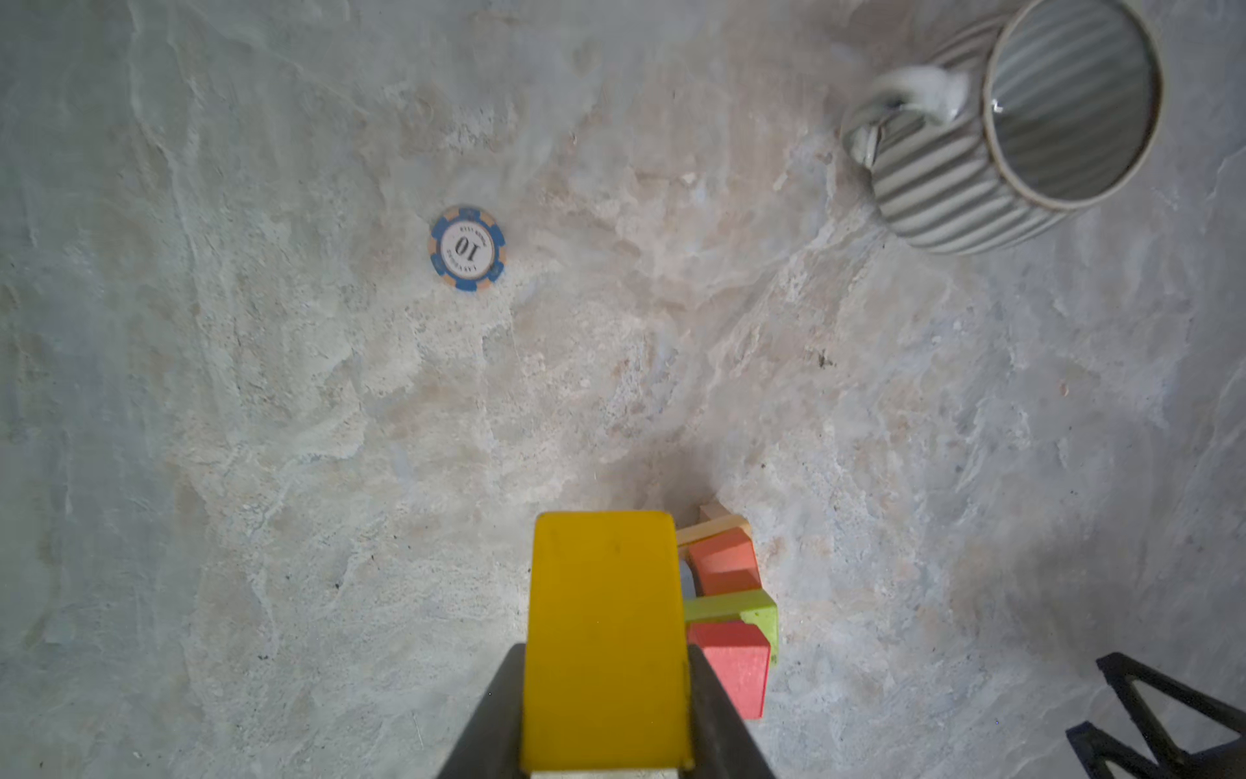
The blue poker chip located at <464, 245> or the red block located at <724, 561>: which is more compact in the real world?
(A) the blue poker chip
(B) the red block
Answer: B
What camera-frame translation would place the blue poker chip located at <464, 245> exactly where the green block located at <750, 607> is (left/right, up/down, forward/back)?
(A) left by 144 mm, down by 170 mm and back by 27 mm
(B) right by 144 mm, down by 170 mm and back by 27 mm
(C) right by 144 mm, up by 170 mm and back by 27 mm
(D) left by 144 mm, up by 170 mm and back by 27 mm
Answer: B
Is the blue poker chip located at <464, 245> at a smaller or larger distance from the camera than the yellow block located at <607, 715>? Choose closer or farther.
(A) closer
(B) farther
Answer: B
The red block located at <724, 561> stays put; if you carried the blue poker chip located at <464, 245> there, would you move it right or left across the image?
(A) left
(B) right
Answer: B
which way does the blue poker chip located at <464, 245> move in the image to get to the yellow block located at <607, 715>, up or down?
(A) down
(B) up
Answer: A
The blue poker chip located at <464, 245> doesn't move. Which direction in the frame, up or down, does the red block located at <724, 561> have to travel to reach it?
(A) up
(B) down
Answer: A
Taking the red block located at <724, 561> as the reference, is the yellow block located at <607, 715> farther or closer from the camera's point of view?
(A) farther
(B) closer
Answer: B
